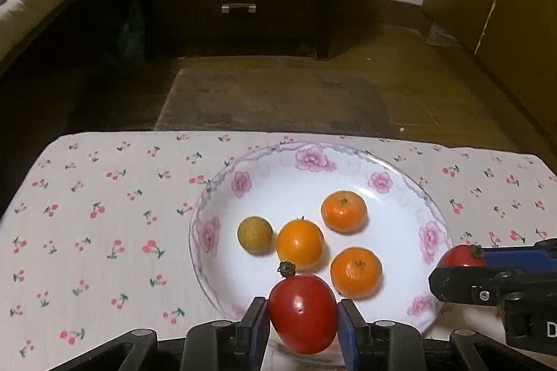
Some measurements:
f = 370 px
Pulled directly away from the camera, would the tomato @ (302, 305) lead the way ahead of the yellow fruit @ (253, 232)?
no
Viewing this photo on a small screen that starts at the top and scrolls down, which of the tomato @ (302, 305) or the yellow fruit @ (253, 232) comes into view first?
the yellow fruit
Would the yellow fruit @ (253, 232) need a longer hook than the tomato @ (302, 305) to pull it in to the camera?
yes
